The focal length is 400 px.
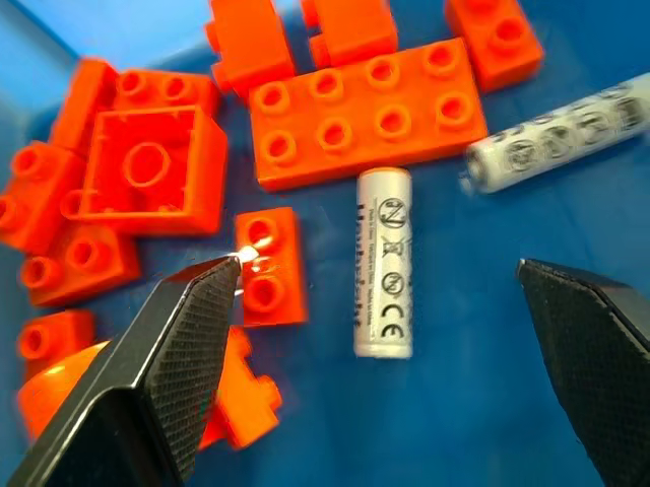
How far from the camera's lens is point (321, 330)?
112 millimetres

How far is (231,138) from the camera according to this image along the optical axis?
0.426 feet

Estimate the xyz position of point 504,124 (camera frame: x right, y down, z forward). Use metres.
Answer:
(0.054, -0.035, 0.116)

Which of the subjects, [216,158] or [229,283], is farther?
[216,158]

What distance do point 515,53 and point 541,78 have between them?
1.3 cm

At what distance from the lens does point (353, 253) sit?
0.115m

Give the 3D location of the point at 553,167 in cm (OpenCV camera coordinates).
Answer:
(6.5, -2.1, 11.1)

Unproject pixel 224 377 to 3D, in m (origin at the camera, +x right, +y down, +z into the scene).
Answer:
(-0.022, 0.032, 0.095)

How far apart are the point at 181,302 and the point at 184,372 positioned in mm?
12

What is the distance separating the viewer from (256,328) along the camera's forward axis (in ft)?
0.374

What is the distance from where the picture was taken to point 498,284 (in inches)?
4.20

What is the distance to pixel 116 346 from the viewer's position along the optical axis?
0.205ft

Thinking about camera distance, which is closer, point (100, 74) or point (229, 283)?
point (229, 283)

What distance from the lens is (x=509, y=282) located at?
4.19 inches

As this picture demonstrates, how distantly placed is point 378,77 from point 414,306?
6.7 cm

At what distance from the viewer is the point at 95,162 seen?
113 mm

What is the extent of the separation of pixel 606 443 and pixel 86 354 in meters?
0.105

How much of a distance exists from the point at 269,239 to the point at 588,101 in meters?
0.093

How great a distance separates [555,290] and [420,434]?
0.049 metres

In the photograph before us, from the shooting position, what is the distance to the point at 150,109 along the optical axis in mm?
116
